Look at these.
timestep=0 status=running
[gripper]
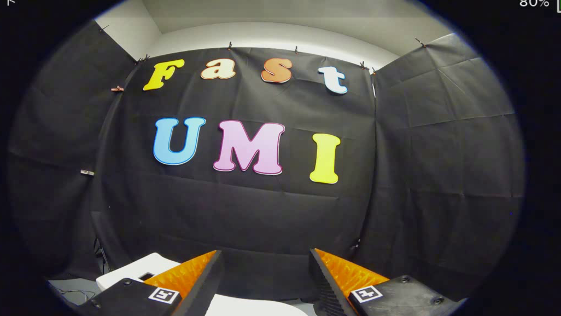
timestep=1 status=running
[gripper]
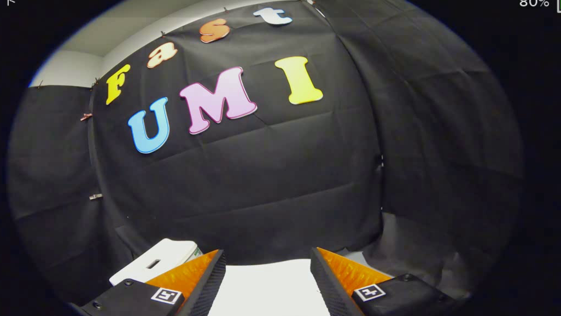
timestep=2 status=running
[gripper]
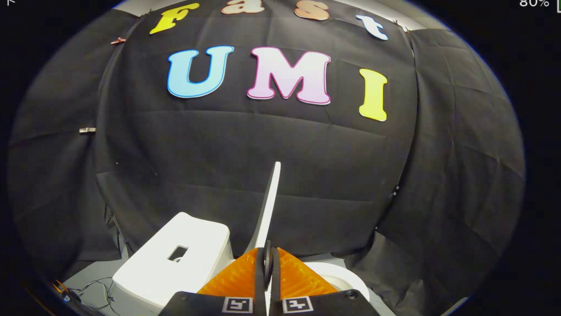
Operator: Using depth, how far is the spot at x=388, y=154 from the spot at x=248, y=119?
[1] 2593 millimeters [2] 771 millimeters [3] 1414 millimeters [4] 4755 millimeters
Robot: [2] 771 millimeters
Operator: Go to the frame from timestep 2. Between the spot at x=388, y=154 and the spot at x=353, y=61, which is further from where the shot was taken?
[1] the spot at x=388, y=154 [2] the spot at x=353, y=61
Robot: [1] the spot at x=388, y=154
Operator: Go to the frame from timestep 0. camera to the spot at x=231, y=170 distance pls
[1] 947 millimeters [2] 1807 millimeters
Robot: [1] 947 millimeters
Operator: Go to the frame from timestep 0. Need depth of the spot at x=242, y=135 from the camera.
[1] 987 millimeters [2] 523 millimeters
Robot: [1] 987 millimeters
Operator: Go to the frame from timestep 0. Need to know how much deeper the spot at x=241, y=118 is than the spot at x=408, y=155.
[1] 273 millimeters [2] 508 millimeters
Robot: [1] 273 millimeters
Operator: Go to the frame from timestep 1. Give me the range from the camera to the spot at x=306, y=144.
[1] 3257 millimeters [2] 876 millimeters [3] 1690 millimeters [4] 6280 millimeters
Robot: [2] 876 millimeters
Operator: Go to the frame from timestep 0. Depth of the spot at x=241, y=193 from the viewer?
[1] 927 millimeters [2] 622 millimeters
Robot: [1] 927 millimeters
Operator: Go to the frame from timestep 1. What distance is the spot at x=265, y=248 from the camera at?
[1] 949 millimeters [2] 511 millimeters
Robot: [1] 949 millimeters
